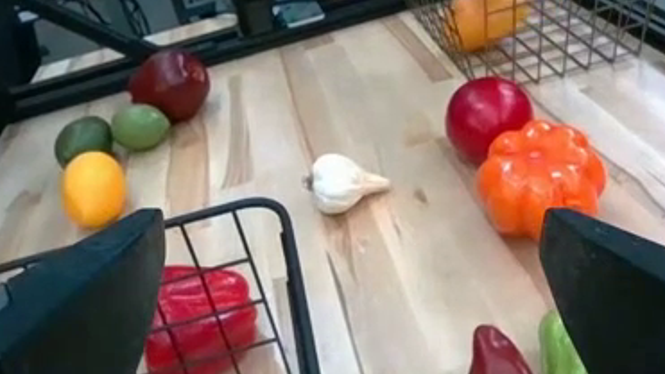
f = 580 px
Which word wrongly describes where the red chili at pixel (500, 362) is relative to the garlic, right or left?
Left
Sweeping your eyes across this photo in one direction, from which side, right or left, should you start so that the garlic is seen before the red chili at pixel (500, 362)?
Left
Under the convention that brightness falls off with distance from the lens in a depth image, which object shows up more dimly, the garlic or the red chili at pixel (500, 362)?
The garlic
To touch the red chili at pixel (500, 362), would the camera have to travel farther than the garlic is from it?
No
